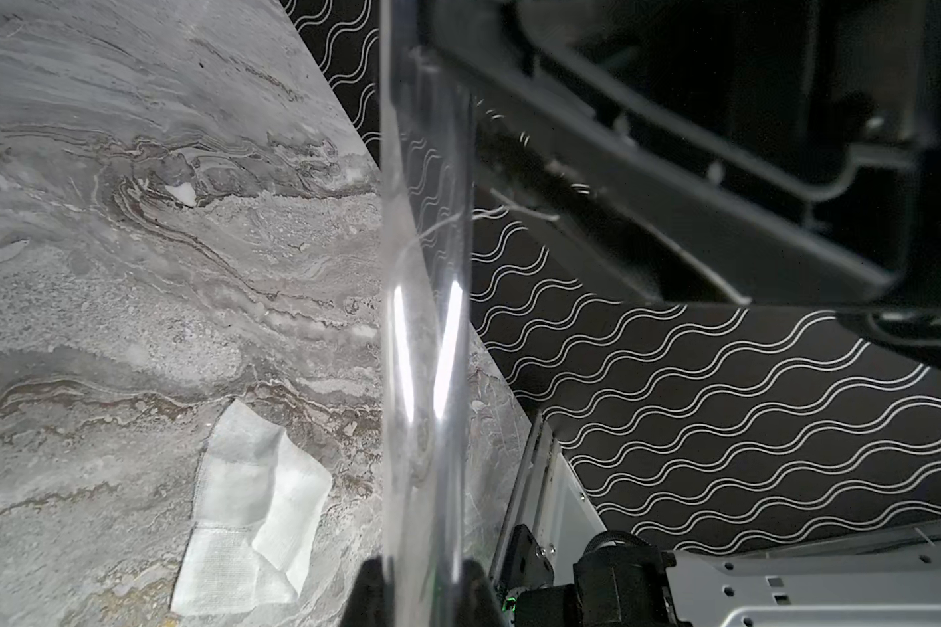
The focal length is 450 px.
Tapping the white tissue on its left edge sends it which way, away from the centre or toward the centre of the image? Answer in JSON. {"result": "toward the centre"}
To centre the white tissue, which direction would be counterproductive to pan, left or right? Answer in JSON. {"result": "right"}
